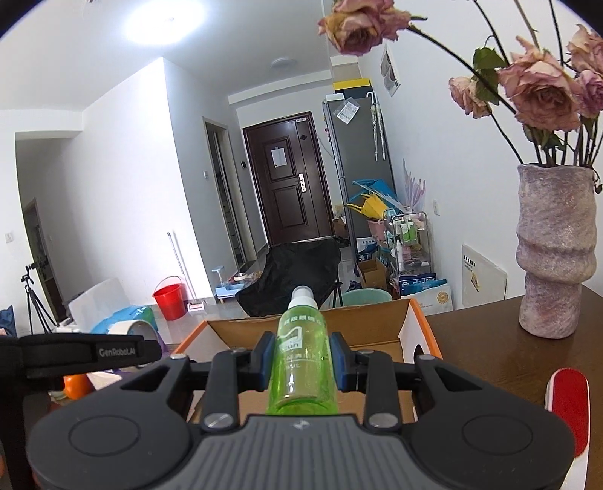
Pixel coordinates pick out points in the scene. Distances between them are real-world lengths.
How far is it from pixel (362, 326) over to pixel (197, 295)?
The distance is about 270.9 cm.

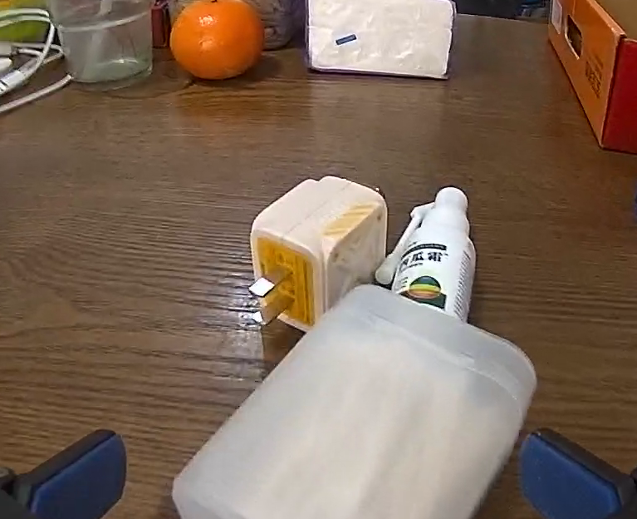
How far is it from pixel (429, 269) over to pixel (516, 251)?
The distance is about 7.5 cm.

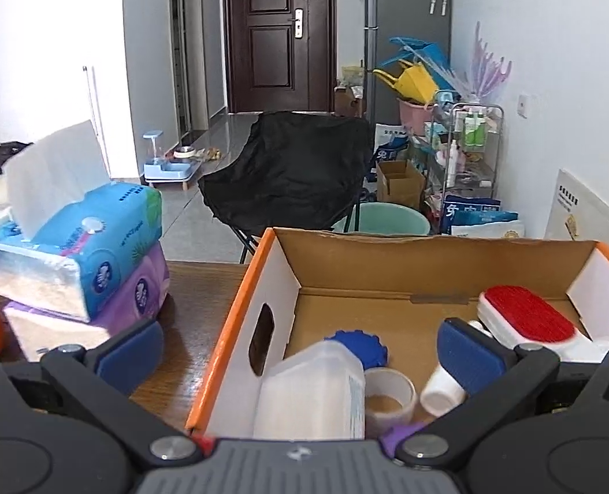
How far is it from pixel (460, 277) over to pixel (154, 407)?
The distance is about 29.0 cm.

